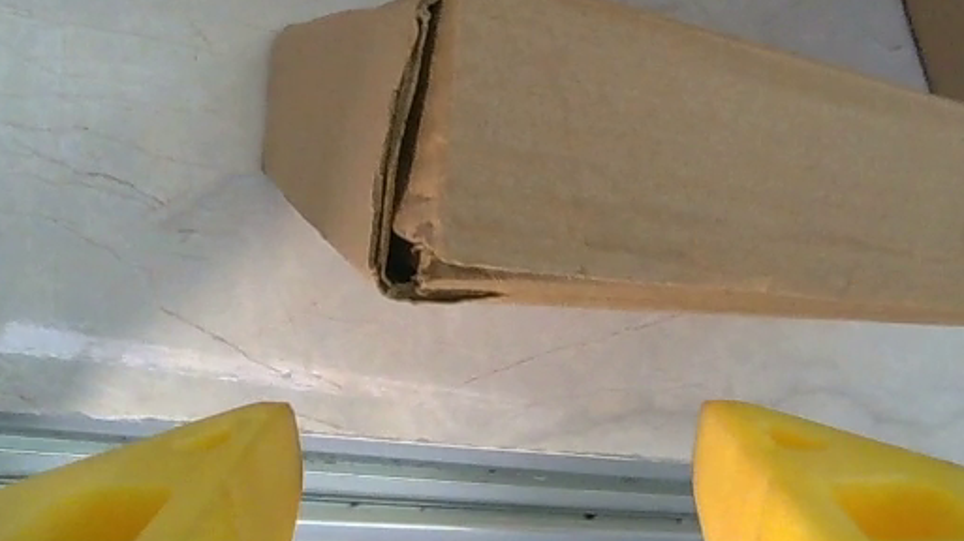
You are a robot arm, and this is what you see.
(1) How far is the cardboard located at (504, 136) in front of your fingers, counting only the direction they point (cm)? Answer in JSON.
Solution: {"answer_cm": 4.2}
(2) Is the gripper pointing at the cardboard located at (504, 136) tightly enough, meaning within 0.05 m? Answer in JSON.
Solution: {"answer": true}
